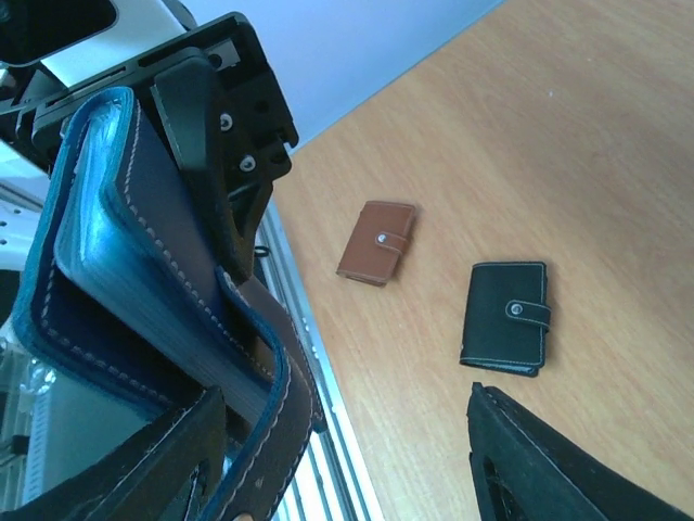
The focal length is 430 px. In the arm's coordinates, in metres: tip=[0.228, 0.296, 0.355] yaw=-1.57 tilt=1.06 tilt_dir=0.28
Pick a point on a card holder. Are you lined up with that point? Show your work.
Card holder: at (506, 314)
Spot straight below the gripper: (524, 485)
Offset right in the picture ≈ 0.015 m (measured in the arm's xy plane; from this camera angle, the point appears left of the landing spot)
Offset up in the picture ≈ 0.143 m
Picture right, in the arm's axes = (cos(yaw), sin(yaw)) = (cos(-1.57), sin(-1.57)) = (0.001, -1.000)
Picture up, in the arm's axes = (-sin(yaw), cos(yaw)) = (1.000, 0.001)
Move = offset right × picture right + offset up × picture up = 0.015 × (0.001, -1.000) + 0.143 × (1.000, 0.001) = (0.143, -0.015) m
New position = tip + move = (0.228, 0.296) + (0.143, -0.015) = (0.371, 0.281) m
Distance to move = √(0.143² + (-0.015)²) = 0.144 m
Lined up (within 0.02 m)? 0.144 ≥ 0.02, so no
